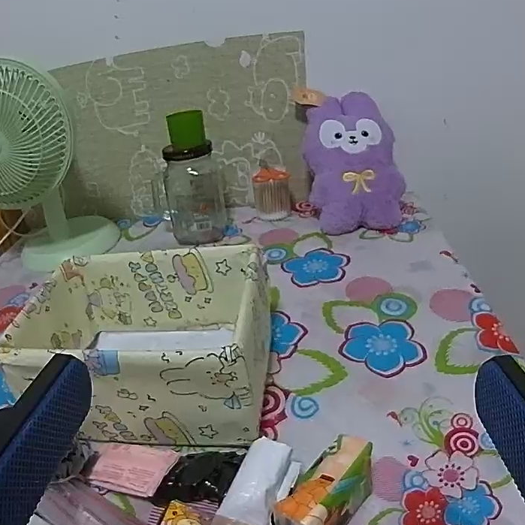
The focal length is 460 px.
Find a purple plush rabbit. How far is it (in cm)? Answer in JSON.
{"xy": [359, 185], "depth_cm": 63.6}
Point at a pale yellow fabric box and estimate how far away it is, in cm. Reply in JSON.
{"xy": [196, 392], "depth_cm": 29.6}
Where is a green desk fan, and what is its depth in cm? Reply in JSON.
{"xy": [4, 124], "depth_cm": 50.5}
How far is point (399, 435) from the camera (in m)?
0.32
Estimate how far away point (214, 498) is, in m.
0.26
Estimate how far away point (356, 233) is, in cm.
64.8
